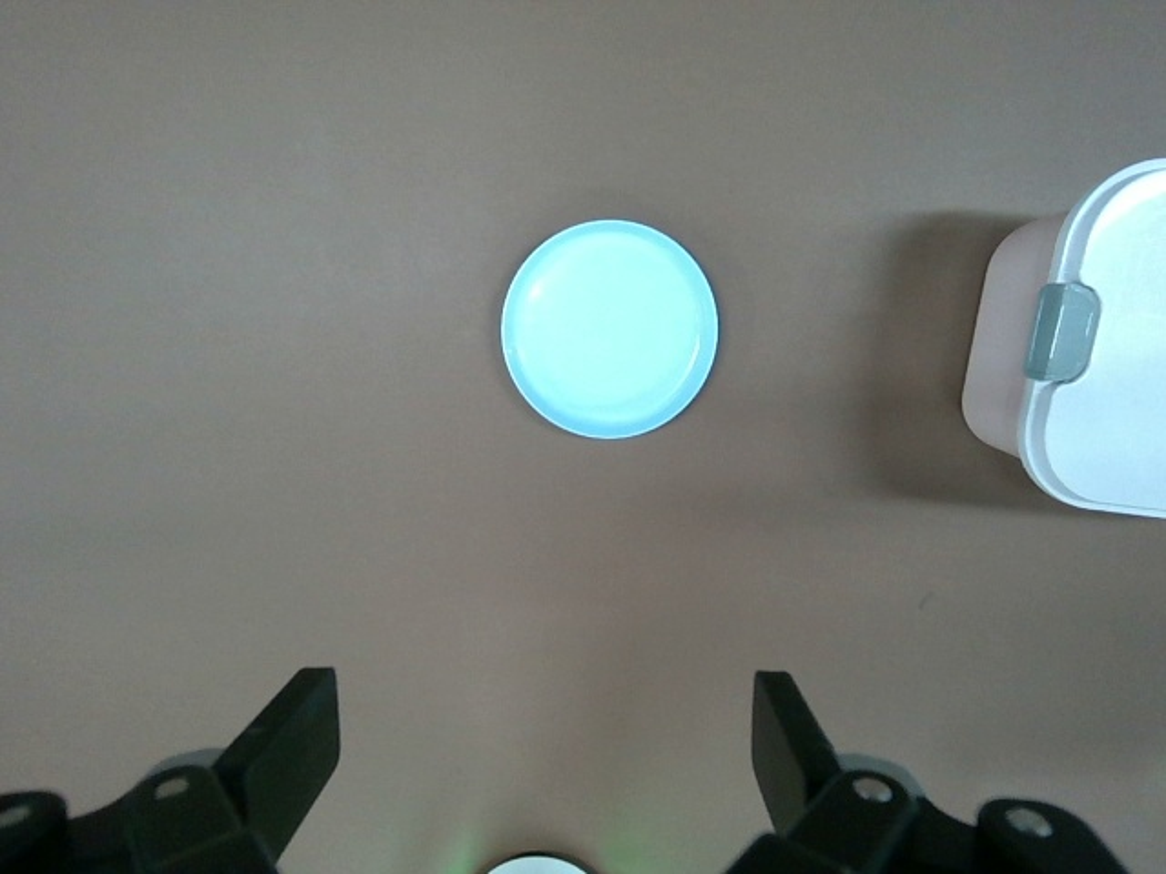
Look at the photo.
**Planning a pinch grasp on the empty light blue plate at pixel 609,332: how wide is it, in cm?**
18.5

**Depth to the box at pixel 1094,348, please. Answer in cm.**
46.9

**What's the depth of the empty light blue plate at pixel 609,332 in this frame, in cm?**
61.3

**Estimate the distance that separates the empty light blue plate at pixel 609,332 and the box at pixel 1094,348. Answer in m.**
0.353

